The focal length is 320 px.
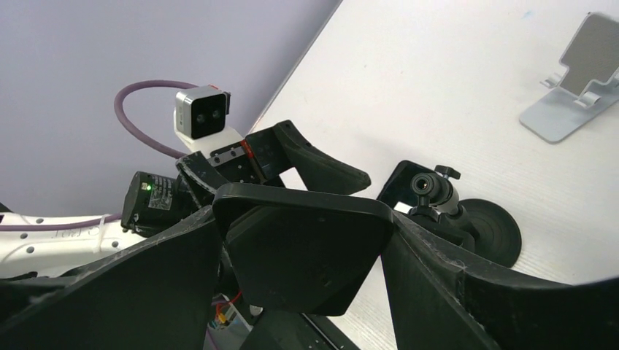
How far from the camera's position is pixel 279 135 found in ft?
1.083

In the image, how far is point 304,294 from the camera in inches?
6.00

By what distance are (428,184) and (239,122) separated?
66.9 cm

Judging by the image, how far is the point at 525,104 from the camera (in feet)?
1.586

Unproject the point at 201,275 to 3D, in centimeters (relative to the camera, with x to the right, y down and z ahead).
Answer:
(-3.7, 3.6, 11.0)

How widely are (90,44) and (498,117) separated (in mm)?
712

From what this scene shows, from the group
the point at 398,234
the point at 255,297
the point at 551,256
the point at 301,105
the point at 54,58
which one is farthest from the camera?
the point at 301,105

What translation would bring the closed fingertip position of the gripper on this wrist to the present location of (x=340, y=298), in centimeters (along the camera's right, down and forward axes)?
(1.9, 4.4, 0.6)

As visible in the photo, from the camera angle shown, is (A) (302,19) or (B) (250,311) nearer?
(B) (250,311)

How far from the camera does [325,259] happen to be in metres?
0.133

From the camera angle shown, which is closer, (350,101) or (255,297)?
(255,297)

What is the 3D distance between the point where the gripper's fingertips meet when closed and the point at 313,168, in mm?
165

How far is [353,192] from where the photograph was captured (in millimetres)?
299

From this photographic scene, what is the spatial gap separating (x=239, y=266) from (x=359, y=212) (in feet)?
0.200

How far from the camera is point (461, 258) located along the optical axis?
0.276ft

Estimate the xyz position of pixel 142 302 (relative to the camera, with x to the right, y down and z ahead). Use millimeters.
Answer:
(-38, 30, 71)

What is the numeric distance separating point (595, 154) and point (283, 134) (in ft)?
1.366

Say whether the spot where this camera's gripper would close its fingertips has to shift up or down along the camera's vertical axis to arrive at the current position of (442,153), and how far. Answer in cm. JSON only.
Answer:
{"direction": "up", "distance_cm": 5.1}

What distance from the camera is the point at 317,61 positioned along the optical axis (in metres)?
0.782

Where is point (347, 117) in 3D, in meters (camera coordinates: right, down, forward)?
(0.086, -0.118, 0.661)

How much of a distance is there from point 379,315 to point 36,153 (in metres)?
0.663

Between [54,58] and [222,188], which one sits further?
[54,58]

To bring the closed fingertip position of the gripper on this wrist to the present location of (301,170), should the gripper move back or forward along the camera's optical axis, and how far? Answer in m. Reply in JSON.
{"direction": "forward", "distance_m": 0.174}

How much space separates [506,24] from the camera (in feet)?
1.818

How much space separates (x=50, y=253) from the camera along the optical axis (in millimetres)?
352

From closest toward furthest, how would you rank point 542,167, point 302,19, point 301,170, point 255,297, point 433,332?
point 433,332 → point 255,297 → point 301,170 → point 542,167 → point 302,19

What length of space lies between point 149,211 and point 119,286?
0.272 meters
